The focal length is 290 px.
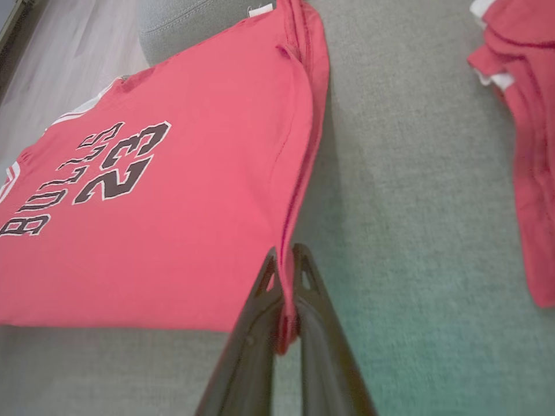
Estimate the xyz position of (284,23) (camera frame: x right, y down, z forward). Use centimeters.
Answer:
(0.6, -15.3, 24.7)

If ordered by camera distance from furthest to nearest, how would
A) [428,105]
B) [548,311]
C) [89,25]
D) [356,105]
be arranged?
[89,25], [356,105], [428,105], [548,311]

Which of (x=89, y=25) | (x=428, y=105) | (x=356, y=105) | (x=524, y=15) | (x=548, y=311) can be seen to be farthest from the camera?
(x=89, y=25)

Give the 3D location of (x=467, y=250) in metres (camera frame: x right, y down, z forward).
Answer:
(0.090, 0.020, 0.130)

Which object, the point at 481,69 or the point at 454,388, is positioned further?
the point at 481,69

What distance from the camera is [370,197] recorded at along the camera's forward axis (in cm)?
15.8

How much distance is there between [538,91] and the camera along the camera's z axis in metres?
0.11

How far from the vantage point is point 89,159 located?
283 mm

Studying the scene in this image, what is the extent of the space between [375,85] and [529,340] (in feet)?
0.53

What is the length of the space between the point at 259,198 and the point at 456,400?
0.441 ft

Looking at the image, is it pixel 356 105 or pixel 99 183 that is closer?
pixel 356 105

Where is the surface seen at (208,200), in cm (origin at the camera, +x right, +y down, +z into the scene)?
(-4.4, -0.4, 18.4)

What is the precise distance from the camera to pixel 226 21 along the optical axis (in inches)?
17.63

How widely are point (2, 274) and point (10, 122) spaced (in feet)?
6.50

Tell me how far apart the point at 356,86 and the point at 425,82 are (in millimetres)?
42

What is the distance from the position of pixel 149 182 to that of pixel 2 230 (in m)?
0.17

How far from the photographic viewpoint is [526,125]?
11.2 centimetres

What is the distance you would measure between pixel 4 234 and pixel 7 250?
3.0 centimetres

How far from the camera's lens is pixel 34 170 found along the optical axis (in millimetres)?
334

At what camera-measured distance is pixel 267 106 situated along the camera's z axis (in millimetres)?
203

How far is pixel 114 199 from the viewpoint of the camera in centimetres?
22.0

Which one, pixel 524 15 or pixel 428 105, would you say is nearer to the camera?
pixel 524 15

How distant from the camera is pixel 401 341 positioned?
0.13 meters
